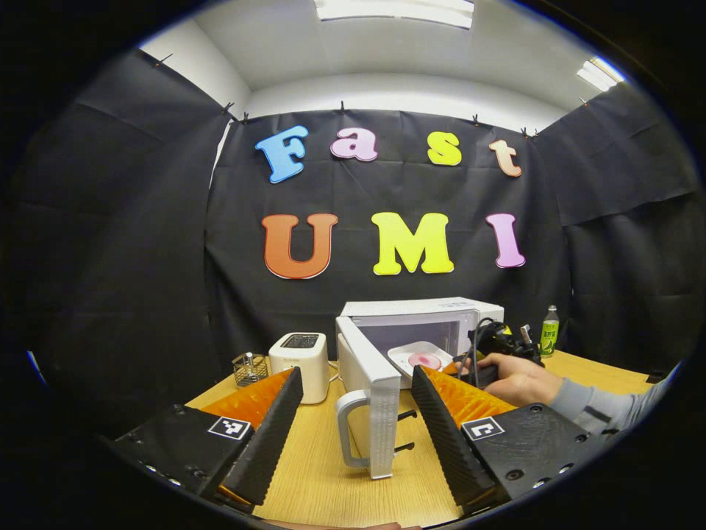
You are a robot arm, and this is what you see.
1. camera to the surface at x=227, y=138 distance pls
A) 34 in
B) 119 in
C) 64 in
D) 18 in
A
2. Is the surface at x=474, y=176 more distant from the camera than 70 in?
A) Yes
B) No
B
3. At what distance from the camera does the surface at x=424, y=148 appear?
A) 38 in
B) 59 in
A
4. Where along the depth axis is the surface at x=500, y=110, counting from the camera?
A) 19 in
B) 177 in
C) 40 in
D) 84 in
C
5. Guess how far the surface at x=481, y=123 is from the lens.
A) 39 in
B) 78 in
A
